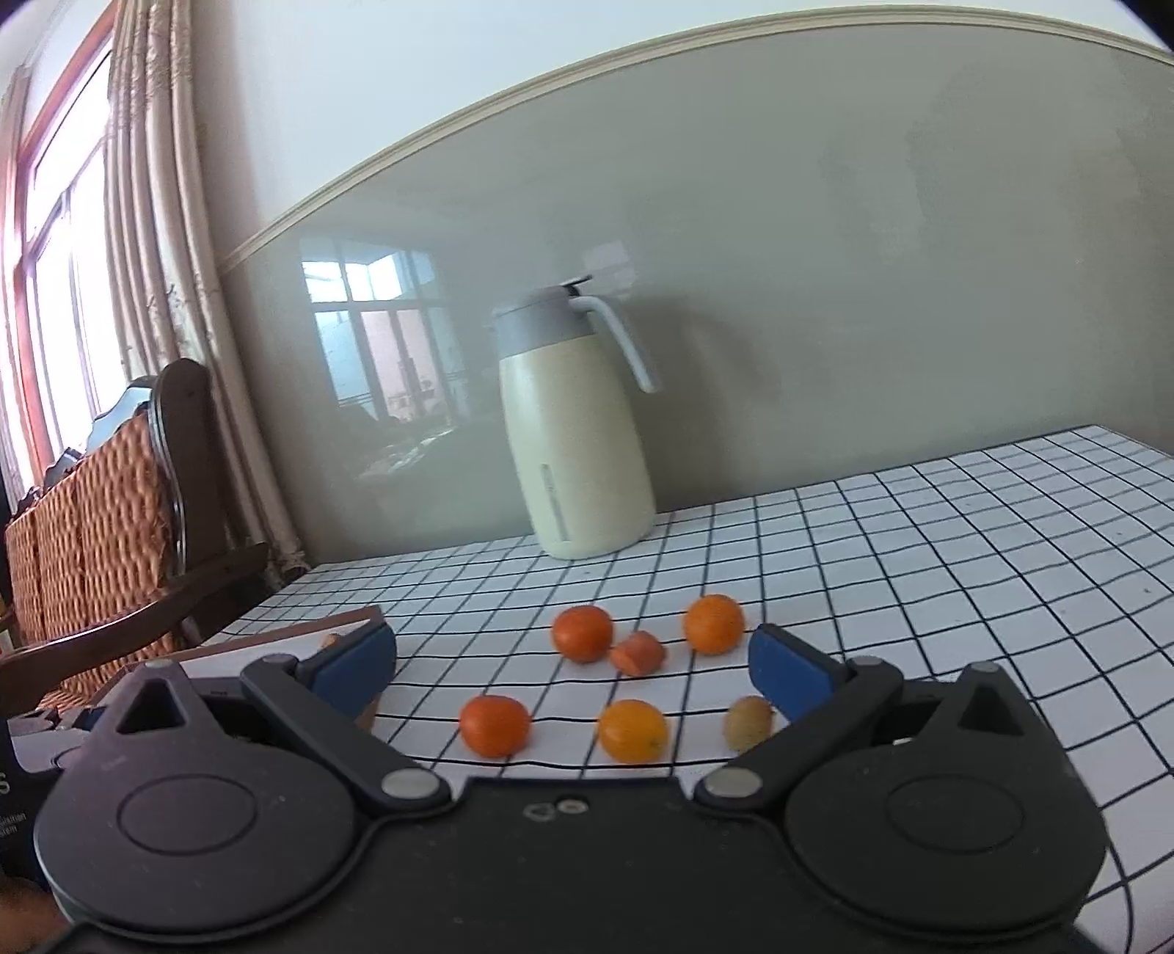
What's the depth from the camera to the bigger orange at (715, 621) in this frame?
320 millimetres
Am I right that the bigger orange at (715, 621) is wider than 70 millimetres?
no
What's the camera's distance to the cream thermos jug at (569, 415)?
519 millimetres
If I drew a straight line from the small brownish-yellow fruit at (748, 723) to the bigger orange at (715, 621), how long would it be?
95 millimetres
